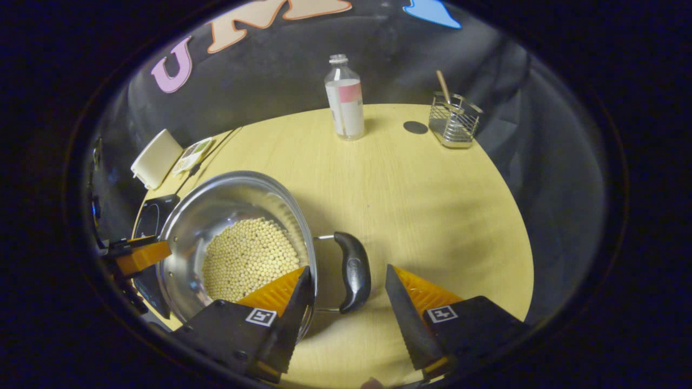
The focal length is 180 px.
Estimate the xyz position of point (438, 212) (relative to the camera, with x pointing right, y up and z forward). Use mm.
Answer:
(128, -22, 219)

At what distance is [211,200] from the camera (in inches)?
8.29

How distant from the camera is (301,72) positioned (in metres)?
0.33

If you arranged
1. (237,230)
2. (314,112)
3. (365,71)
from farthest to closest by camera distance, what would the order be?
1. (314,112)
2. (365,71)
3. (237,230)

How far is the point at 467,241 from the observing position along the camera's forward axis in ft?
0.61

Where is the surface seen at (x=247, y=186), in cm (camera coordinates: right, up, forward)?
(-13.0, 1.8, 20.0)

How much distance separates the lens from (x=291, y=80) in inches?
13.64

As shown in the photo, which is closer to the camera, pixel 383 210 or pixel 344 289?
pixel 344 289

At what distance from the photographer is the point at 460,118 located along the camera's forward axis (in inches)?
9.16

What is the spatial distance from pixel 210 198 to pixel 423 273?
32.2 centimetres

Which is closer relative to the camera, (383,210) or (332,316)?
(332,316)

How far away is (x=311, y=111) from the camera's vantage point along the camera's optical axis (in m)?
0.45

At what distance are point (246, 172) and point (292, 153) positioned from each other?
0.501ft

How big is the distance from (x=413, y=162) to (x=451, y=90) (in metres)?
0.34

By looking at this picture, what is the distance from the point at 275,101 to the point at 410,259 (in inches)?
21.46

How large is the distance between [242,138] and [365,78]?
0.39 m

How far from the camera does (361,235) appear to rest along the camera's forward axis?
21.5cm

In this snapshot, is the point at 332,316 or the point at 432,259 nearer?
the point at 332,316

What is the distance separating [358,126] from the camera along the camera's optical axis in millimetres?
305

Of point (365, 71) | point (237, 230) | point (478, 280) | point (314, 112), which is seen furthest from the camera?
point (314, 112)

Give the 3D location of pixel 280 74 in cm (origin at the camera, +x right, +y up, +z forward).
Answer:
(-17.6, 37.4, 32.3)

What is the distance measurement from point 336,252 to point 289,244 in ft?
0.22

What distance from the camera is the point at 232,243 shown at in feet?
0.74
